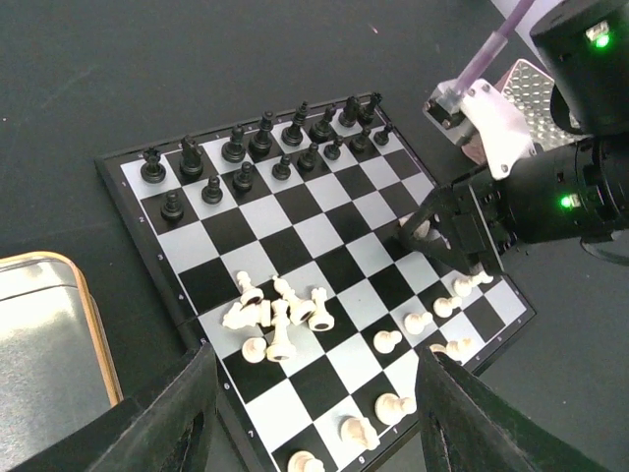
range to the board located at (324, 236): 31 centimeters
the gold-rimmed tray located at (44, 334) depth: 23 centimeters
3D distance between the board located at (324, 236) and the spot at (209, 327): 11 centimeters
